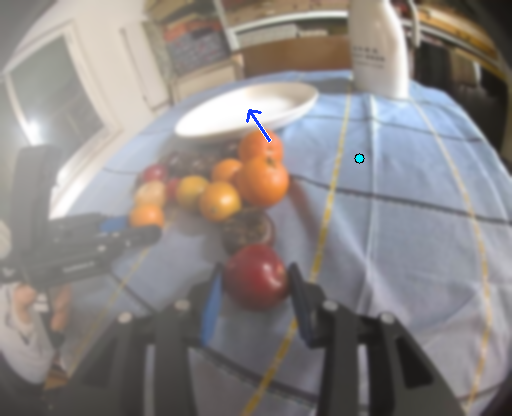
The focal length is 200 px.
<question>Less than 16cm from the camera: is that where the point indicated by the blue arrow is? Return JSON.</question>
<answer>{"value": false}</answer>
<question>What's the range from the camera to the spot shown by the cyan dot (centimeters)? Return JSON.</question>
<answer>{"value_cm": 19.0}</answer>
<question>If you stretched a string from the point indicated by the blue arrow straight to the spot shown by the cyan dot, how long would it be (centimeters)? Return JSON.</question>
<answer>{"value_cm": 24.2}</answer>
